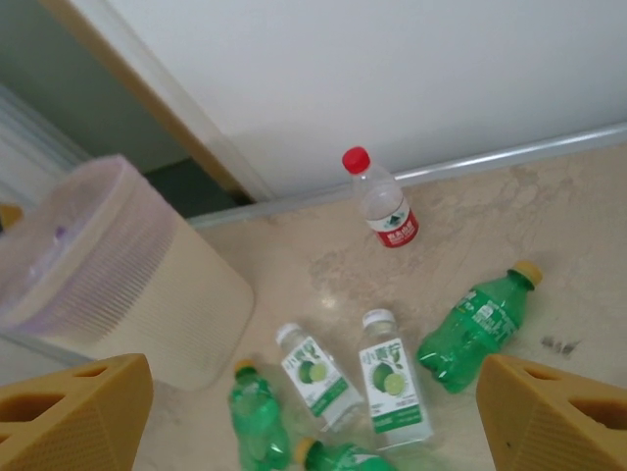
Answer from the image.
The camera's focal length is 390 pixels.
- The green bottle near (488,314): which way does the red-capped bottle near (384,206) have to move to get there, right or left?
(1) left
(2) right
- 2
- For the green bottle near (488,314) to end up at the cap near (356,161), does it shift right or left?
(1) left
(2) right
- 1
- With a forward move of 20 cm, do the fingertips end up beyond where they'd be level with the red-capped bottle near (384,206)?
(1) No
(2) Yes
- 1
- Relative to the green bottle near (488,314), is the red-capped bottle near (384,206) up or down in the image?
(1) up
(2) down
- 1
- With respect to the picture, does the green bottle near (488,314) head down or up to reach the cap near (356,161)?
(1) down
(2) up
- 2
